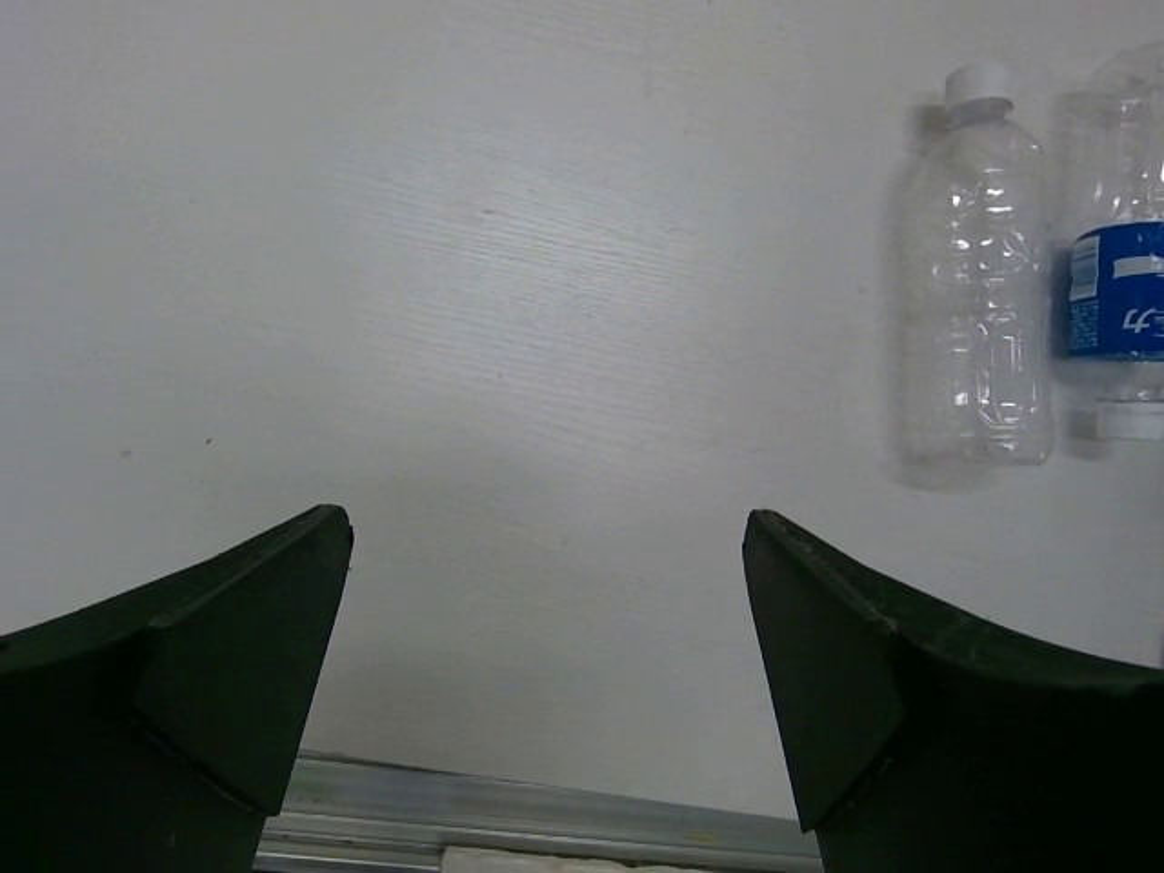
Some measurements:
A card covers exactly one half of the image, right or left. Which half must it be if the bottle at (x=975, y=364) is showing? Answer: Left.
Rotating the picture 90 degrees counterclockwise, which would sit farther right, the bottle at (x=975, y=364) or the white cap at (x=984, y=80)? Answer: The bottle.
